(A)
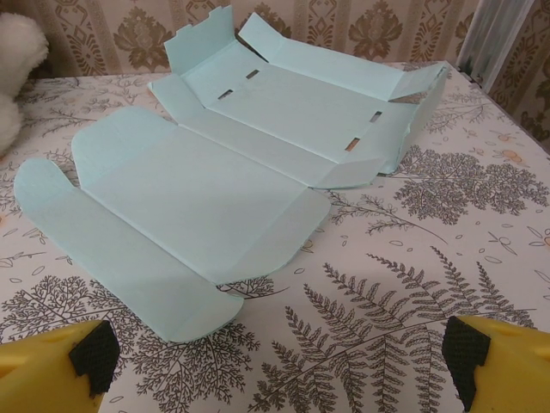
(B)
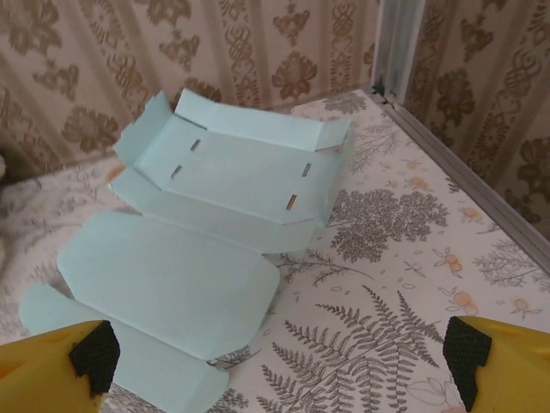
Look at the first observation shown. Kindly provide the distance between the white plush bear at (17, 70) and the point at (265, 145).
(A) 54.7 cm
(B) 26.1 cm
B
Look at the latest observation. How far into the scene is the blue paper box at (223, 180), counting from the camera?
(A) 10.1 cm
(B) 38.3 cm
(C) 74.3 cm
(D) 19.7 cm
B
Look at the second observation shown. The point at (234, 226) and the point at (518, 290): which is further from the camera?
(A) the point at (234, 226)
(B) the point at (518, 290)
A
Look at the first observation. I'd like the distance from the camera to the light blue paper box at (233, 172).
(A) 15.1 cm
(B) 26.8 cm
B
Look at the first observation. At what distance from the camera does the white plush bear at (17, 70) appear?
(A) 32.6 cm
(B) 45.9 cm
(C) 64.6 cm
A
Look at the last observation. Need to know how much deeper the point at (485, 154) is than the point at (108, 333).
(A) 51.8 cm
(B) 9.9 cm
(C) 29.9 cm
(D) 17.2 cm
C
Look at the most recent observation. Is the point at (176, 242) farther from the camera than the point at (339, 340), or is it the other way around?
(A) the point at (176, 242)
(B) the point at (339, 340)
A
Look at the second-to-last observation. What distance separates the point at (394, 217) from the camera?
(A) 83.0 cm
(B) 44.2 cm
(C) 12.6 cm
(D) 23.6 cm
D
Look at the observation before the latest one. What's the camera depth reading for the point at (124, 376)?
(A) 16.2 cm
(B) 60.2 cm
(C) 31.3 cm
A
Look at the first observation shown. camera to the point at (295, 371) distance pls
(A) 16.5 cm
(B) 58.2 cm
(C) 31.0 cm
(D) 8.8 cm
A
